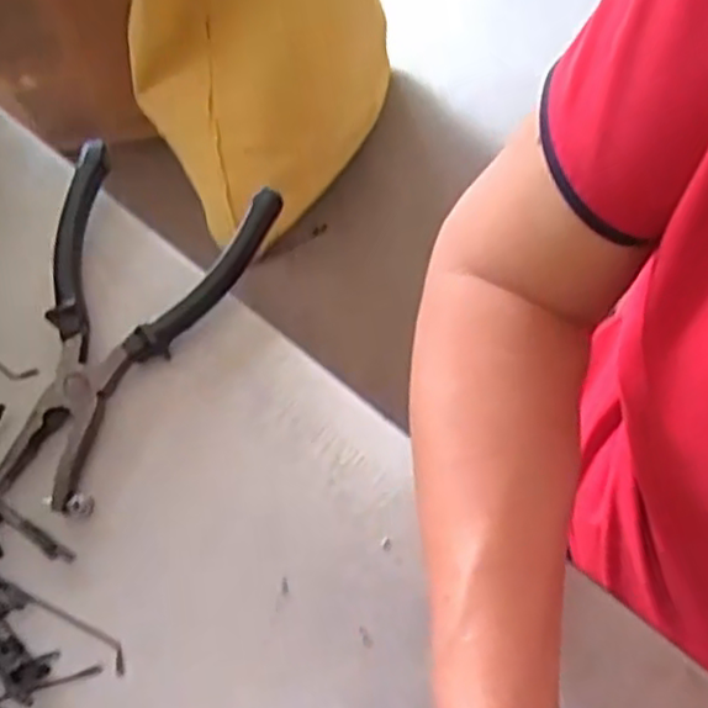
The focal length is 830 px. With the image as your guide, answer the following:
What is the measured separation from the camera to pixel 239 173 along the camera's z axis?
1178 millimetres

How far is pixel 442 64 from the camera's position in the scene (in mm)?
1453

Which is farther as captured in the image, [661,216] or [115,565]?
[115,565]

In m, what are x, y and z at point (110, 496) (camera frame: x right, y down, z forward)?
(-0.107, 0.062, 0.365)

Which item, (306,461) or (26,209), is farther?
(26,209)

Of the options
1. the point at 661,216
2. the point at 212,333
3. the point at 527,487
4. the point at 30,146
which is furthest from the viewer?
the point at 30,146

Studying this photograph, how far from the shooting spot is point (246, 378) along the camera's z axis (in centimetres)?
39.0

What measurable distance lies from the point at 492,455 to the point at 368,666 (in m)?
0.109

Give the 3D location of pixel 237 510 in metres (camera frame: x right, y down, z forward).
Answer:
(-0.051, 0.068, 0.365)

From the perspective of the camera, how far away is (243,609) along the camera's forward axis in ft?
1.135

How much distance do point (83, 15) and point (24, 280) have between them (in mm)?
839

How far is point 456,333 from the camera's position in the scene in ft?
1.024

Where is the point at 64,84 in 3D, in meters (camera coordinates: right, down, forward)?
(-0.413, -0.385, 1.204)

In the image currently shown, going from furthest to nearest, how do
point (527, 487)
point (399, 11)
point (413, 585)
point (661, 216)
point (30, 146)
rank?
1. point (399, 11)
2. point (30, 146)
3. point (413, 585)
4. point (527, 487)
5. point (661, 216)

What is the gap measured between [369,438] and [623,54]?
19.0 cm

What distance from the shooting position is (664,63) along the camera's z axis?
9.27 inches

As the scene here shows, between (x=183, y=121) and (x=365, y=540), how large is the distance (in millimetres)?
994

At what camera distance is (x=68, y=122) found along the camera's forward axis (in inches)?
50.51

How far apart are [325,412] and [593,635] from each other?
0.147m

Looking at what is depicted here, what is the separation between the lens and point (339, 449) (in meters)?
0.370

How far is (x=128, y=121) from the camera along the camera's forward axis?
130.0 centimetres

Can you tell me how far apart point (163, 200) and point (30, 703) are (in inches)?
47.65

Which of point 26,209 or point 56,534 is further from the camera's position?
point 26,209
